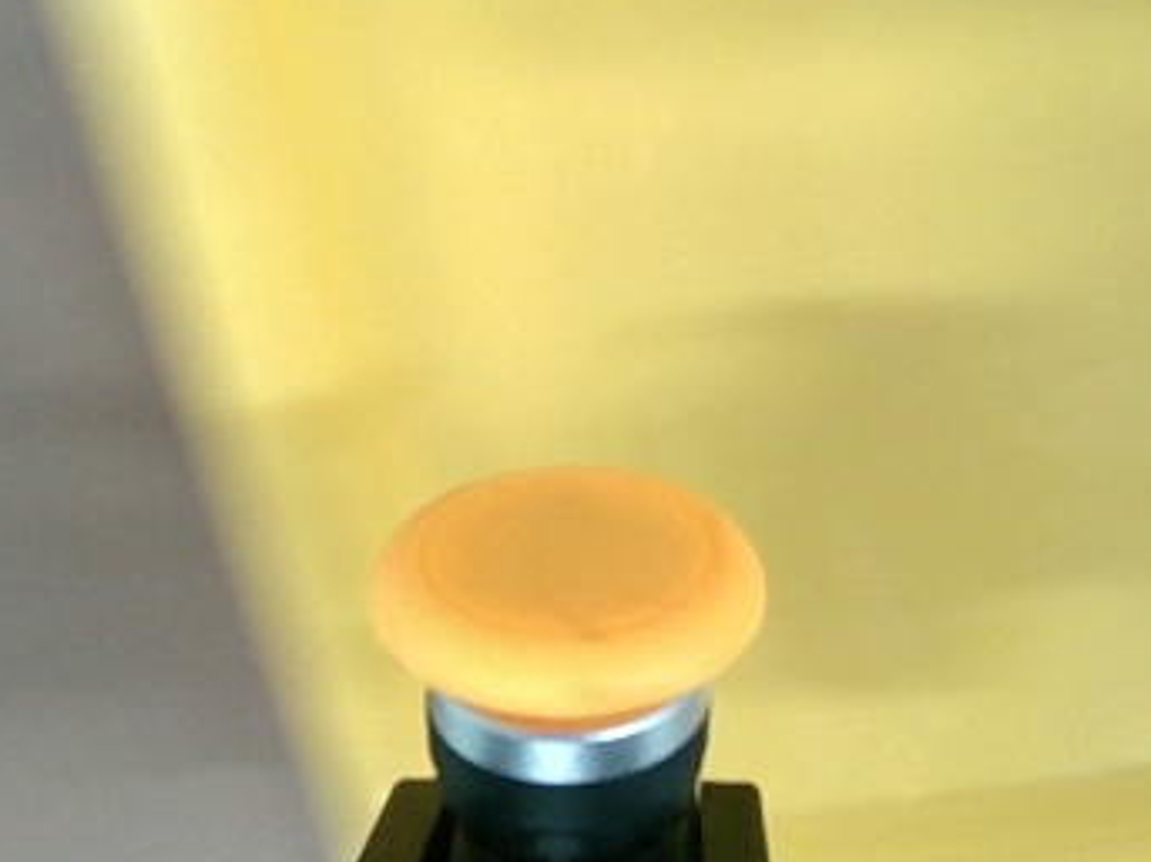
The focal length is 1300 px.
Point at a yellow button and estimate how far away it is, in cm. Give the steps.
Pixel: (568, 602)
Endpoints: (374, 598), (763, 598)
Size in pixels = 763 - 374 = 389 px
True size ≈ 3.9 cm
Depth = focal length · true size / size in pixels = 1300 · 3.9 / 389 = 13.0 cm
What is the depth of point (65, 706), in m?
0.244
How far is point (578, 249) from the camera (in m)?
0.208
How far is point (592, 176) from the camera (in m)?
0.203
